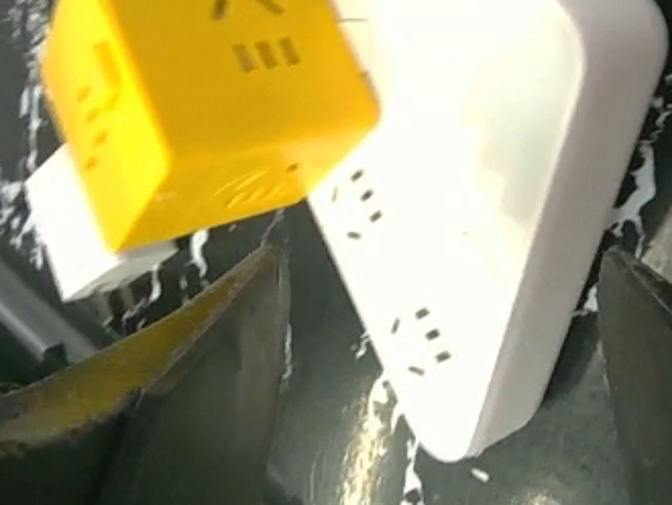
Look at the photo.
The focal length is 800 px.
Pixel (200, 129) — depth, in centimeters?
18.0 cm
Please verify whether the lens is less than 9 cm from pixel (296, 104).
No
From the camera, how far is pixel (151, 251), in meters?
0.341 m
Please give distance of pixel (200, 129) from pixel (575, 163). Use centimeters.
8.2 cm
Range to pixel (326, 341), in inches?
11.8 in
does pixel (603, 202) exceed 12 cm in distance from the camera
Yes
